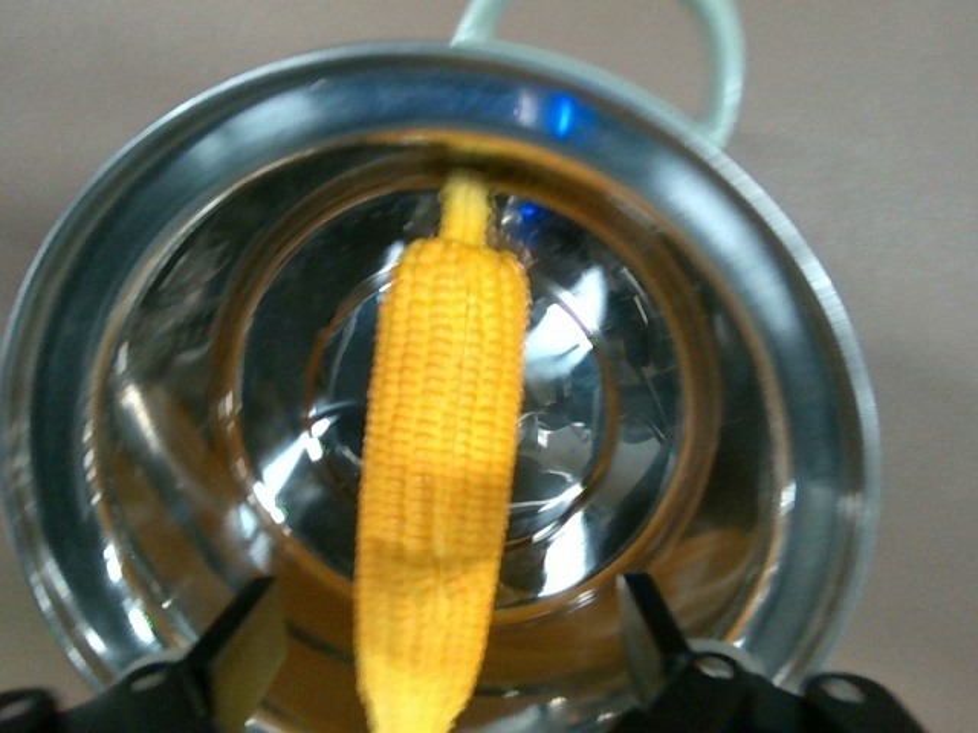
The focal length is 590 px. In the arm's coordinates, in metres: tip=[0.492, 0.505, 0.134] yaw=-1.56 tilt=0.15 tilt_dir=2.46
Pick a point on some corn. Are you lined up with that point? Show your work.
Corn: at (442, 474)
Where the gripper would land: (465, 538)
Error right in the picture ≈ -0.007 m
Error up in the picture ≈ 0.021 m
Picture right, in the arm's axes = (cos(yaw), sin(yaw)) = (cos(-1.56), sin(-1.56)) = (0.011, -1.000)
Picture up, in the arm's axes = (-sin(yaw), cos(yaw)) = (1.000, 0.011)
Move = error right × picture right + error up × picture up = -0.007 × (0.011, -1.000) + 0.021 × (1.000, 0.011) = (0.021, 0.007) m
Goal = tip + move = (0.492, 0.505) + (0.021, 0.007) = (0.513, 0.512) m
Length of the move = √(0.021² + 0.007²) = 0.022 m
Lined up (within 0.02 m)? 0.022 ≥ 0.02, so no
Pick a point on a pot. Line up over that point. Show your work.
Pot: at (833, 411)
Where the gripper would land: (465, 538)
Error right in the picture ≈ 0.107 m
Error up in the picture ≈ 0.044 m
Picture right, in the arm's axes = (cos(yaw), sin(yaw)) = (cos(-1.56), sin(-1.56)) = (0.011, -1.000)
Picture up, in the arm's axes = (-sin(yaw), cos(yaw)) = (1.000, 0.011)
Move = error right × picture right + error up × picture up = 0.107 × (0.011, -1.000) + 0.044 × (1.000, 0.011) = (0.045, -0.107) m
Goal = tip + move = (0.492, 0.505) + (0.045, -0.107) = (0.537, 0.398) m
Length of the move = √(0.045² + (-0.107)²) = 0.116 m
Lined up already (within 0.02 m)? 0.116 ≥ 0.02, so no
